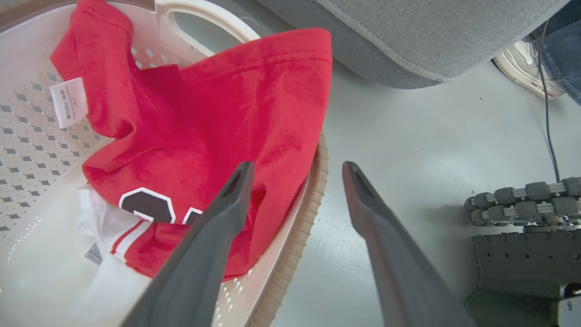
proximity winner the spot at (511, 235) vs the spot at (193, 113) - the spot at (193, 113)
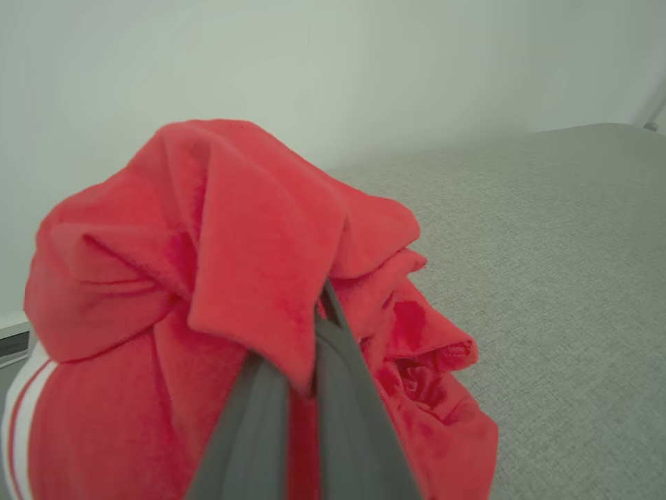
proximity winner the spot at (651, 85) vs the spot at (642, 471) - the spot at (642, 471)
